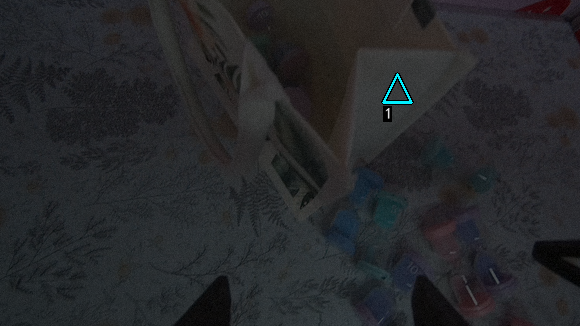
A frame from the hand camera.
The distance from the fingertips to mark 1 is 4.3 inches.
